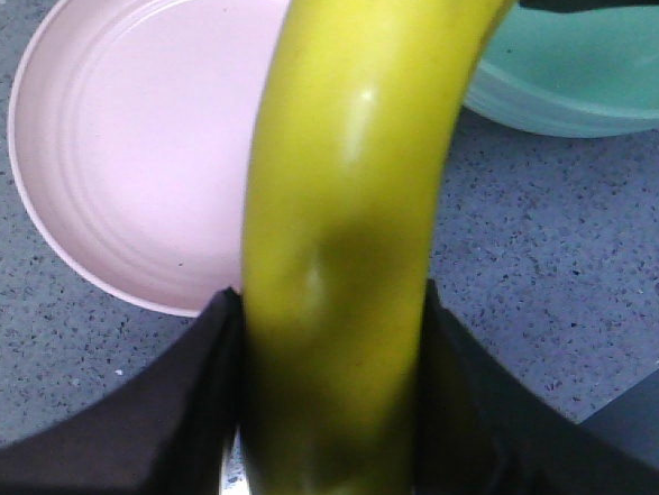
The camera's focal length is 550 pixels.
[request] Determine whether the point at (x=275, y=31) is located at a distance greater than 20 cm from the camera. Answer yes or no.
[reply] yes
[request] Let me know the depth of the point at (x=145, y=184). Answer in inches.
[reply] About 10.9 in from the camera.
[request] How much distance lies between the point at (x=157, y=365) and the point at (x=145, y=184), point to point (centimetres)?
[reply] Estimated: 20.6 cm.
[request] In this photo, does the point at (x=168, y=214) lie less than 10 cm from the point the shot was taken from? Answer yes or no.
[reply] no
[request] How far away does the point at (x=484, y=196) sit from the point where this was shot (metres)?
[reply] Somewhere near 0.286 m.
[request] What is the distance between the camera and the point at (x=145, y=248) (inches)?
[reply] About 10.6 in from the camera.
